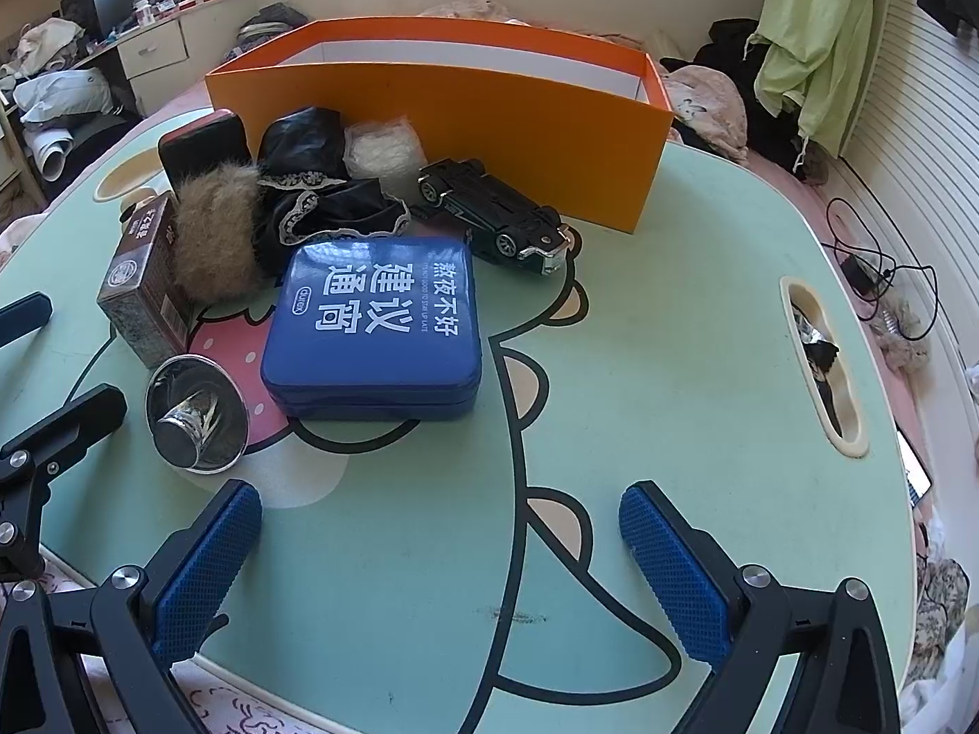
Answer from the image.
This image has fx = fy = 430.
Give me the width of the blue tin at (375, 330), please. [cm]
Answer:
6.3 cm
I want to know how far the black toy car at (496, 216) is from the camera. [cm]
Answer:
15.0 cm
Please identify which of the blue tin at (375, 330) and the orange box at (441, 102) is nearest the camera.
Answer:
The blue tin
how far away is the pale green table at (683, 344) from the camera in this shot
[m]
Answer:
0.145 m
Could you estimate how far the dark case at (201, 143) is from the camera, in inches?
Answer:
5.4 in
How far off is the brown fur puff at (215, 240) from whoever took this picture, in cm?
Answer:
13.4 cm
